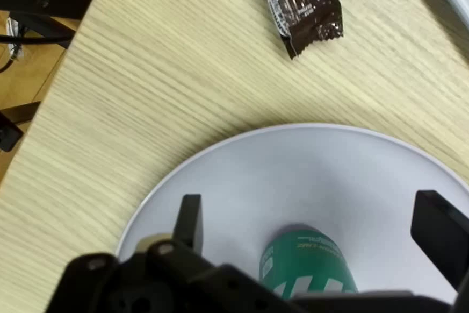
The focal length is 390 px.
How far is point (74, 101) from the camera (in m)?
0.25
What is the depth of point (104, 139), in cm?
25.2
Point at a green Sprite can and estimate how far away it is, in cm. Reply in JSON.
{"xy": [303, 266], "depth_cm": 20.9}
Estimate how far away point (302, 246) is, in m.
0.23
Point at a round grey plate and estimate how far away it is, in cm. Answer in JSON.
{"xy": [327, 176], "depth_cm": 24.7}
